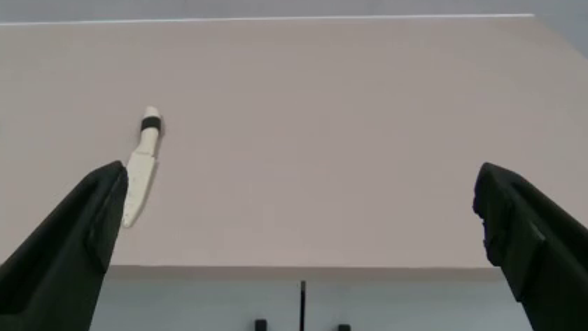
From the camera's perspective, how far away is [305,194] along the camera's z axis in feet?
1.324

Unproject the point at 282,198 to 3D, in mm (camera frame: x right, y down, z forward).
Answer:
(-12, 29, 398)

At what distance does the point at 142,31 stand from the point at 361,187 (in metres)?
0.436

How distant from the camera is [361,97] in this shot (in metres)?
0.533

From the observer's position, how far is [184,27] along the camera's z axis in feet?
2.216

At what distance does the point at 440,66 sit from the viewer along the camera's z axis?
0.598m

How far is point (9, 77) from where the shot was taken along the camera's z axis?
0.555 metres

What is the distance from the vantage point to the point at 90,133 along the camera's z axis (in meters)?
0.463

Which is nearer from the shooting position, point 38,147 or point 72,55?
point 38,147

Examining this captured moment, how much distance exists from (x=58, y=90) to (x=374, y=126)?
1.212ft

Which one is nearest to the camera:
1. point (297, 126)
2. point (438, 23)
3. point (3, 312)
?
point (3, 312)

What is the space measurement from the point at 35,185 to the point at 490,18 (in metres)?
0.676

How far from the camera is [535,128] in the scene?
19.58 inches

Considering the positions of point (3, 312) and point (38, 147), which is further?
point (38, 147)

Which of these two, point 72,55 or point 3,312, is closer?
point 3,312

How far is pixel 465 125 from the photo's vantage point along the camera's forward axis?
49.4cm

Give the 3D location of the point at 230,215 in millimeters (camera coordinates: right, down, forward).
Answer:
(-55, 42, 382)

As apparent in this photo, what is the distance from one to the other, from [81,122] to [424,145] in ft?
1.175

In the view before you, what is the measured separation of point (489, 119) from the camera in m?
0.505

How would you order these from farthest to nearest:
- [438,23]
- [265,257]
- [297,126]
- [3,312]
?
[438,23]
[297,126]
[265,257]
[3,312]

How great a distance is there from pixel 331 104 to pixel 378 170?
0.390 ft

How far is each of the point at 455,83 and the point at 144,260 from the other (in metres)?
0.417

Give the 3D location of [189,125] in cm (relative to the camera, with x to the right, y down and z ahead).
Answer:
(-11.1, -4.2, 47.8)
